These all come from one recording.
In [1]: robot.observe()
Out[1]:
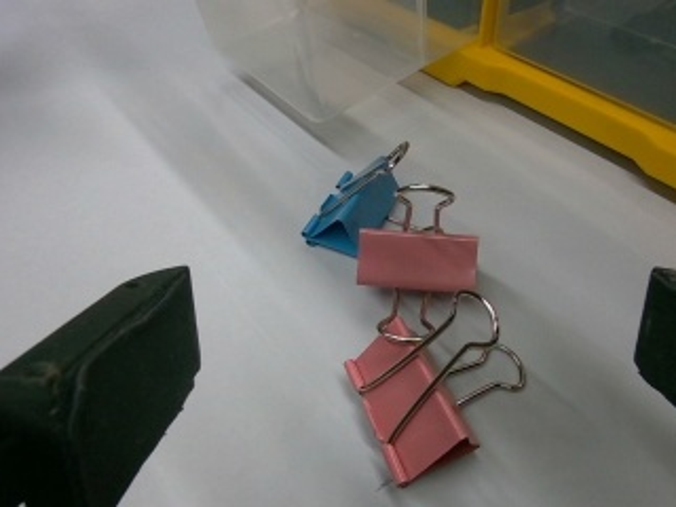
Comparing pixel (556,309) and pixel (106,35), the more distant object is pixel (106,35).
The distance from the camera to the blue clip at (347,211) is 17.8 cm.
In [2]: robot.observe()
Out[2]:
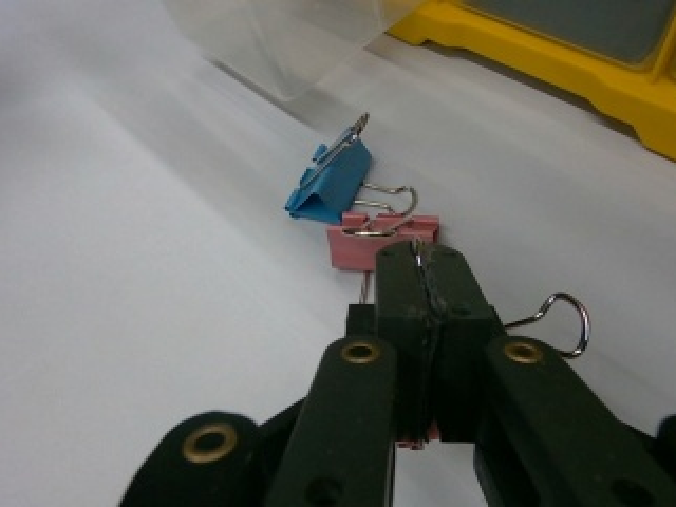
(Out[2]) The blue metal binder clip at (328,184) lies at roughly 19.7 cm from the camera.
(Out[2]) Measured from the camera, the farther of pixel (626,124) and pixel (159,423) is pixel (626,124).
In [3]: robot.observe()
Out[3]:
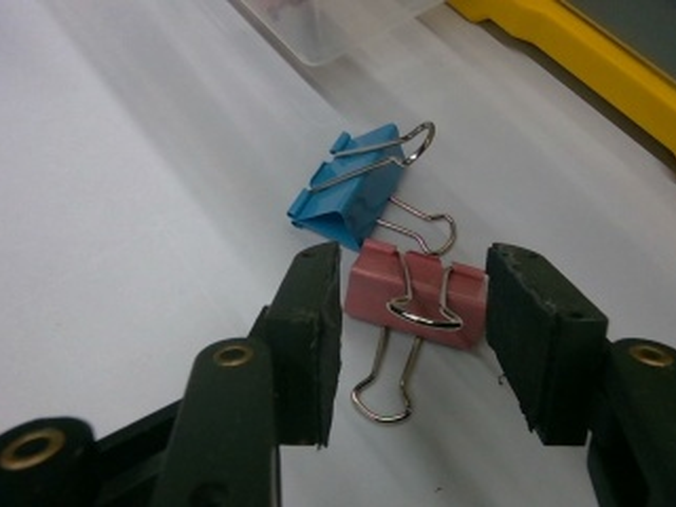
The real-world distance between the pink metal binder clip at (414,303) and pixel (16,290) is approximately 12.6 cm.
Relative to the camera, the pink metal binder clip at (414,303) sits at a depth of 13.4 cm.
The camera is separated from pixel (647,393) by 5.7 cm.
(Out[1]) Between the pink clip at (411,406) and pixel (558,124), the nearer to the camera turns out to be the pink clip at (411,406).
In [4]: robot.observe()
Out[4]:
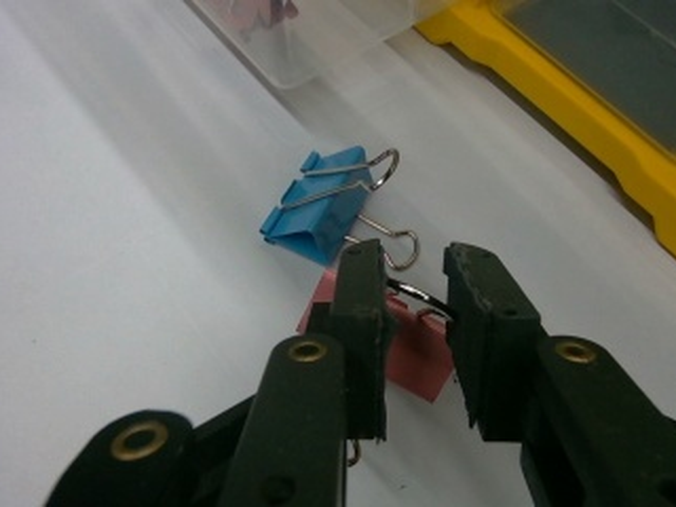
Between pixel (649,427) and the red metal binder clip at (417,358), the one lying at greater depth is the red metal binder clip at (417,358).
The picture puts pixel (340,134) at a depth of 20.0 cm.
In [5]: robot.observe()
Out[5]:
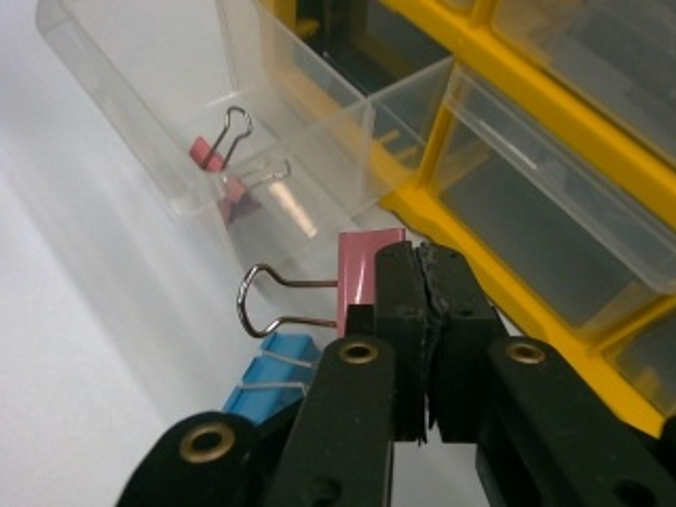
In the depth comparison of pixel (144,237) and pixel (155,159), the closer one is pixel (155,159).
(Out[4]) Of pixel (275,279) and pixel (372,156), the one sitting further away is pixel (372,156).
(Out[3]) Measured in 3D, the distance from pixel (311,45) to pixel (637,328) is 14.9 cm.
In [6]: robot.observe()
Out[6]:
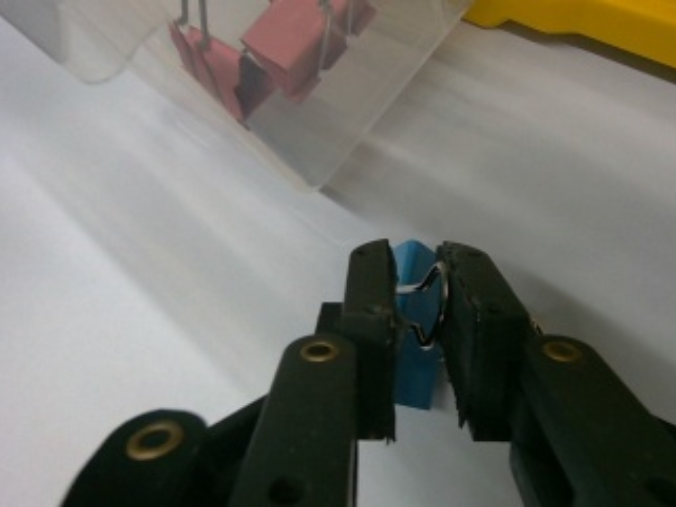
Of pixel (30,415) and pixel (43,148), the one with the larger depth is pixel (43,148).
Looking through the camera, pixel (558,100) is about 14.8 cm away.
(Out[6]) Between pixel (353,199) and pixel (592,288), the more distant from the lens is pixel (353,199).
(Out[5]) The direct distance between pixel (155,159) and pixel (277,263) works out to 10.1 cm.
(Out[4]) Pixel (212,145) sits 19.3 cm from the camera.
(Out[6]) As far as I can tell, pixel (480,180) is 14.7 cm from the camera.
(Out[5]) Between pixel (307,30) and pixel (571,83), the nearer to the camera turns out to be pixel (571,83).
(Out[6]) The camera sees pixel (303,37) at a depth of 10.5 cm.
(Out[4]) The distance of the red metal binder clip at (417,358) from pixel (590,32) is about 15.4 cm.
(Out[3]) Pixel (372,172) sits 15.1 cm from the camera.
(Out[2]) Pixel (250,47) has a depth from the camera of 21.6 cm.
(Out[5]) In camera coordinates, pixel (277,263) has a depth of 24.7 cm.
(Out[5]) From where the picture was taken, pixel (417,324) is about 7.6 cm away.
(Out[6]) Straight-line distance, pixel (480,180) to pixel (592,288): 4.8 cm.
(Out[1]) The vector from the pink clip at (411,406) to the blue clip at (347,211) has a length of 7.8 cm.
